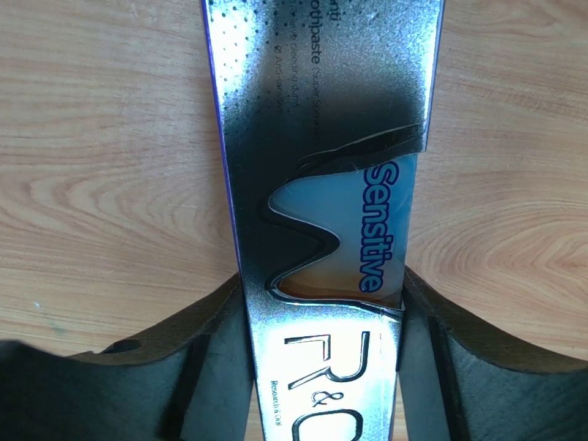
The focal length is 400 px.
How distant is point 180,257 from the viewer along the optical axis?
150mm

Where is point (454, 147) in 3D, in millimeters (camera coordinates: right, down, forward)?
(55, -25, 133)

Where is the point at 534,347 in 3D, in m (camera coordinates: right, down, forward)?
(0.048, 0.025, 0.075)

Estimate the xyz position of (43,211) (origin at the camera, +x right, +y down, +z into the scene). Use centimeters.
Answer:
(-8.3, -0.3, 14.0)

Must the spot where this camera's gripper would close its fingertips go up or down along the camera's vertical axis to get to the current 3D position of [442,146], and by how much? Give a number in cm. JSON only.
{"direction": "up", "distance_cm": 4.6}

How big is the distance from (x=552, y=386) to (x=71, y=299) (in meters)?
0.16

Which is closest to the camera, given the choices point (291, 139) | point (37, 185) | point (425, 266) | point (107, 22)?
point (291, 139)

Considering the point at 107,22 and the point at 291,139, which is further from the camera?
the point at 107,22

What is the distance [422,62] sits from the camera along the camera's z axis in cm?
8.2

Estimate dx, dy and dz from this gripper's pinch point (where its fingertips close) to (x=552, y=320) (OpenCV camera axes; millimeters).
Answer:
(107, 26, 25)

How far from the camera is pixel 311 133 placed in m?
0.09

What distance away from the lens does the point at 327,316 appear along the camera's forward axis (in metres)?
0.11

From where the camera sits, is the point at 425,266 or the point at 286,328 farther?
the point at 425,266

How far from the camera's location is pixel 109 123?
12.6 centimetres

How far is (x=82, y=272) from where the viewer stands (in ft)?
0.50

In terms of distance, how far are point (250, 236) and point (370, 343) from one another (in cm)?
5.0

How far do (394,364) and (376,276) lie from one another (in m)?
0.04

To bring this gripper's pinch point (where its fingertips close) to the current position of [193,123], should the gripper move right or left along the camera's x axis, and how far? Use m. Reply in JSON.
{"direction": "left", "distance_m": 0.044}

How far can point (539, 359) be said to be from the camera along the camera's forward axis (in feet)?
0.20

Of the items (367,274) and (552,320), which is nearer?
(367,274)

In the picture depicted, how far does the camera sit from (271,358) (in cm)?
12.0

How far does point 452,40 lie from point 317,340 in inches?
3.88

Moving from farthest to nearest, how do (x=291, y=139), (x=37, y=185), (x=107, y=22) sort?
1. (x=37, y=185)
2. (x=107, y=22)
3. (x=291, y=139)

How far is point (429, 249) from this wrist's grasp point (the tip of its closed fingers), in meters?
0.04

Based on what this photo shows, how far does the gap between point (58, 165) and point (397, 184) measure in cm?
10.7

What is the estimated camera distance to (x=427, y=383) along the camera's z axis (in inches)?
3.87
